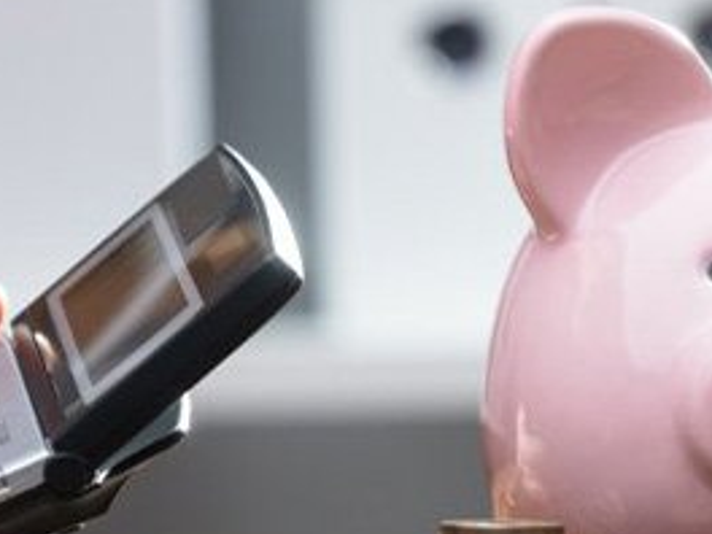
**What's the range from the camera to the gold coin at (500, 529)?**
84.4 cm or so.

